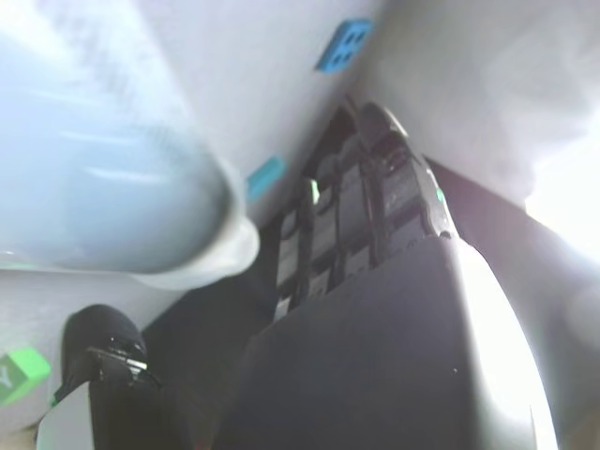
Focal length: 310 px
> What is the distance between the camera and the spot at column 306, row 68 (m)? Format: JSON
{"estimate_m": 0.267}
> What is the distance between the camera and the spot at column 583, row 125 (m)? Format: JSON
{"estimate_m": 0.341}
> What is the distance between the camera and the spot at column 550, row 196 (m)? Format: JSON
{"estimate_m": 0.416}
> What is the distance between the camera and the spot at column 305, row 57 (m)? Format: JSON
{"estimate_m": 0.249}
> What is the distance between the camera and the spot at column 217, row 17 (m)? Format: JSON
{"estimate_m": 0.149}
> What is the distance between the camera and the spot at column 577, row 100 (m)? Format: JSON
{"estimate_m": 0.326}
